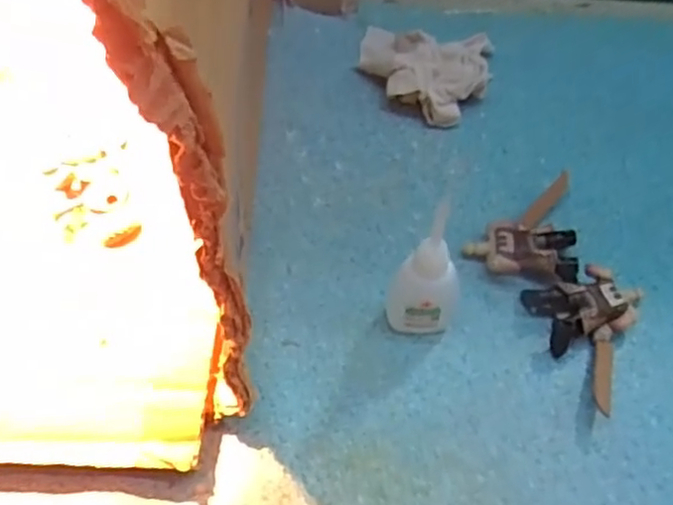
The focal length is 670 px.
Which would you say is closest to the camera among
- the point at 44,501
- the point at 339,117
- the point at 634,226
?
the point at 44,501

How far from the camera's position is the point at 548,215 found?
0.387 metres

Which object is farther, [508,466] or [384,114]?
[384,114]

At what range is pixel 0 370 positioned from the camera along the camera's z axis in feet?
1.065

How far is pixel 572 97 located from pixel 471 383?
22.5 centimetres

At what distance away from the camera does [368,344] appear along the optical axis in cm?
34.5

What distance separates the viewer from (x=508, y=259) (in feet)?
1.168

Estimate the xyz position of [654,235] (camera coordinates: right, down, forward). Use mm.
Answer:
(183, -10, 387)

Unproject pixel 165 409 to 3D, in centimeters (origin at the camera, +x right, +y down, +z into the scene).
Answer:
(-8.0, 7.3, 31.3)

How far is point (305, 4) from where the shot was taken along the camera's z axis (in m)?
0.488

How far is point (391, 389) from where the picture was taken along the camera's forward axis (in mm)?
331

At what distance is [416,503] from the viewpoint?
0.302 m

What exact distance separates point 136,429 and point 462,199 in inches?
8.64

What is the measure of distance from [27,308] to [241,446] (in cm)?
13.3

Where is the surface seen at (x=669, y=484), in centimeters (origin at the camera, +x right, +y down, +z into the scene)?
(15.1, 10.5, 30.7)

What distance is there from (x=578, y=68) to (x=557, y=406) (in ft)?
0.832

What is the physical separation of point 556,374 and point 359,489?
0.375 ft

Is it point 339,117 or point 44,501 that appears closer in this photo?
point 44,501

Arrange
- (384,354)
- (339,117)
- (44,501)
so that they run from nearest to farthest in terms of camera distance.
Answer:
(44,501), (384,354), (339,117)

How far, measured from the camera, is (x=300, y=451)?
0.313 m

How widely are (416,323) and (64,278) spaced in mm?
185

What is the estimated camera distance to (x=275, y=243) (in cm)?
37.6

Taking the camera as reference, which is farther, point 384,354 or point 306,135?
point 306,135
